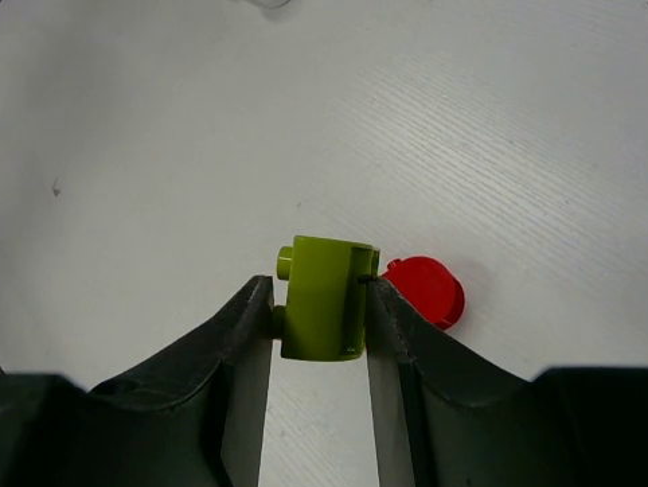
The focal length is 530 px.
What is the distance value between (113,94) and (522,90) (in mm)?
350

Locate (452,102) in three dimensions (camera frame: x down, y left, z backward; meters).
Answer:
(-0.090, -0.082, -0.335)

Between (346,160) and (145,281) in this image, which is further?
(145,281)

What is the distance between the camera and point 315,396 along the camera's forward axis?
0.325 metres

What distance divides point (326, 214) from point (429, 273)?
3.73 inches

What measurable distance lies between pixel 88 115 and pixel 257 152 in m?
0.198

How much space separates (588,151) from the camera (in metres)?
0.294

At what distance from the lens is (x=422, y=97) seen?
34.4 centimetres

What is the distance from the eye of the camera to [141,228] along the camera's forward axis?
41.6 cm

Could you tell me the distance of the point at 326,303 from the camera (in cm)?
13.7

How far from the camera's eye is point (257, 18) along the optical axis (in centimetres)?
42.1

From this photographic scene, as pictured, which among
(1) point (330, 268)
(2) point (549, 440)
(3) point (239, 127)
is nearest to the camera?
(2) point (549, 440)

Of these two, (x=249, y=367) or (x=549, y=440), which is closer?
(x=549, y=440)

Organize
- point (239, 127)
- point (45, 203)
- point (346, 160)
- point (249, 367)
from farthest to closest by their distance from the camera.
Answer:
point (45, 203), point (239, 127), point (346, 160), point (249, 367)

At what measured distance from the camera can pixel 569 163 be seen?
0.297 m

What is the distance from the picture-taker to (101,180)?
0.449m

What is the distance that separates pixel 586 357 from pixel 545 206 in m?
0.083

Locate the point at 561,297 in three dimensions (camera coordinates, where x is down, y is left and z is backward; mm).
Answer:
(29, -126, -283)

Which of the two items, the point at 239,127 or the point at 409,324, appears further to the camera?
the point at 239,127

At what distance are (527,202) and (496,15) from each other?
13.0cm

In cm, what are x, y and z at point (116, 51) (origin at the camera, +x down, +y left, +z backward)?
(-18.1, 19.6, -48.5)

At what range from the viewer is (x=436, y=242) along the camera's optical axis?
0.318 m

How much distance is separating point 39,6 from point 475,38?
484 millimetres
